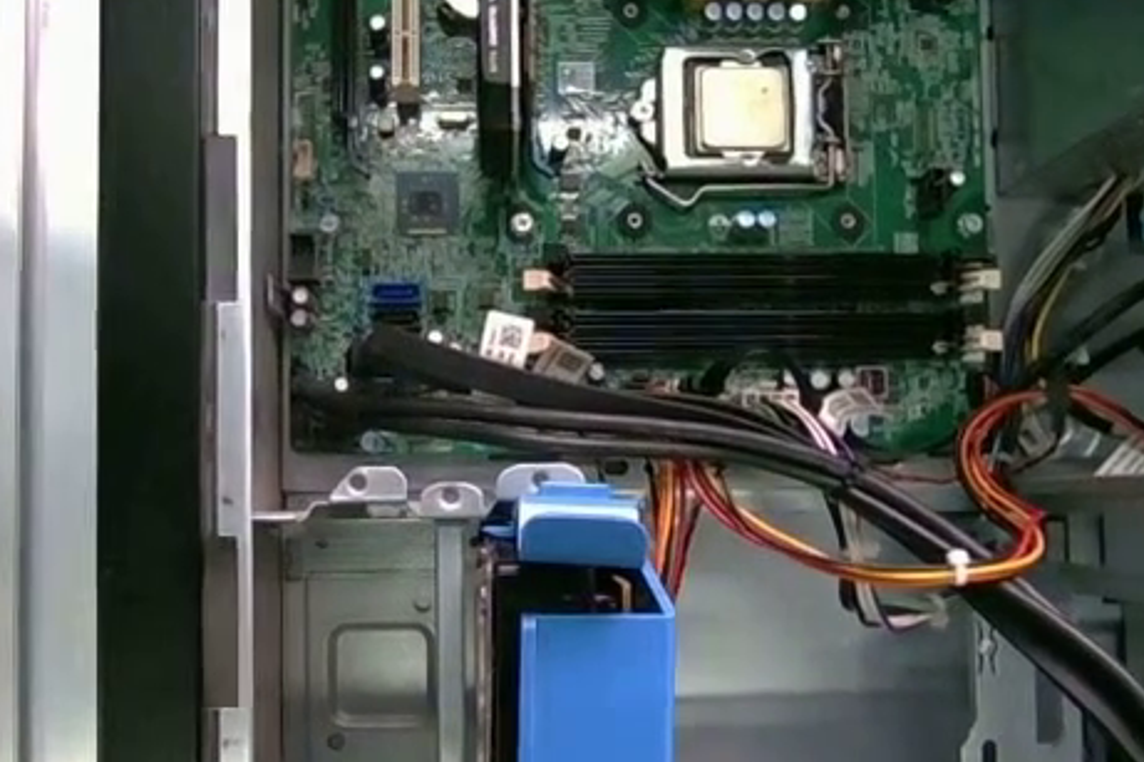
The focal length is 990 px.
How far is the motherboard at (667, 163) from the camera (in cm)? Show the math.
Physical size ≈ 24.2 cm
Endpoints: (291, 163), (983, 163)
Size in pixels = 983 - 291 = 692 px
Depth = focal length × physical size / size in pixels = 990 × 24.2 / 692 = 34.6 cm
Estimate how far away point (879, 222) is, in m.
0.341
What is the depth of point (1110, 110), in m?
0.288
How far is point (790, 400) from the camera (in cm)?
31.4
